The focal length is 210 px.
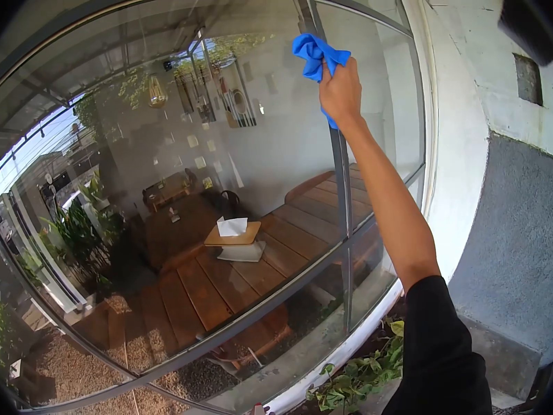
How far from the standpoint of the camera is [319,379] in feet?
2.664

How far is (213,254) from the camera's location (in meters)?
0.812

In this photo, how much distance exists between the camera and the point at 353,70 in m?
0.281

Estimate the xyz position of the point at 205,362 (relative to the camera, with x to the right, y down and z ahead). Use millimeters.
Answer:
(-656, 1438, 1503)

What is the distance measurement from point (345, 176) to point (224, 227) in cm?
46.6

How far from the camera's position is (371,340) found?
1.102 metres

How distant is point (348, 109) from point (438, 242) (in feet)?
4.045

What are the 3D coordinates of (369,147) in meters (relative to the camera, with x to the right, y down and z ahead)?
(0.137, -0.089, 0.285)

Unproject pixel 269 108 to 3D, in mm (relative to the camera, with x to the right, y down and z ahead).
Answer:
(-67, -940, 1861)

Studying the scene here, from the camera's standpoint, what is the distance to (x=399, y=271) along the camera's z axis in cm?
26.9

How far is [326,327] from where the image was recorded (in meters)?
0.872

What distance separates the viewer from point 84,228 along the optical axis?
7.906 ft

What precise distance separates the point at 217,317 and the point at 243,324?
0.769ft

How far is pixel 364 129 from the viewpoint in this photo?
29.3 centimetres

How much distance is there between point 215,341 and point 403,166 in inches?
38.50

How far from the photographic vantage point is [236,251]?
74.1 centimetres
